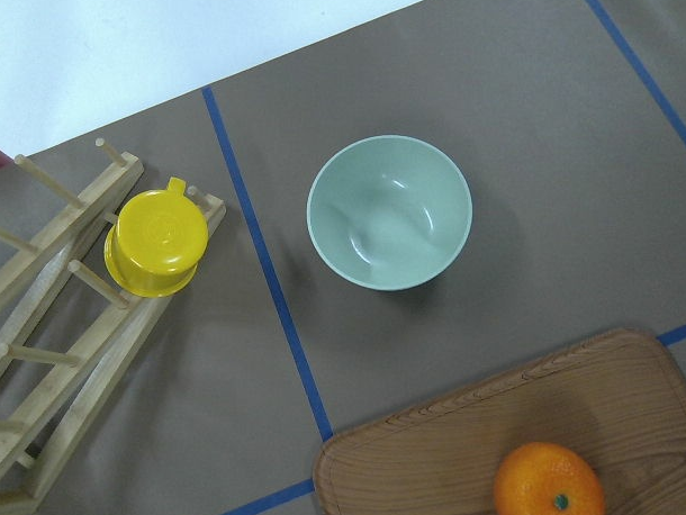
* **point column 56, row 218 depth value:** 47.5 cm
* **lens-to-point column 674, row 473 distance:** 39.1 cm
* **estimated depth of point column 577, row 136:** 49.3 cm
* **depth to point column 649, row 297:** 44.0 cm
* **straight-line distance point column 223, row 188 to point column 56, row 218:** 15.2 cm
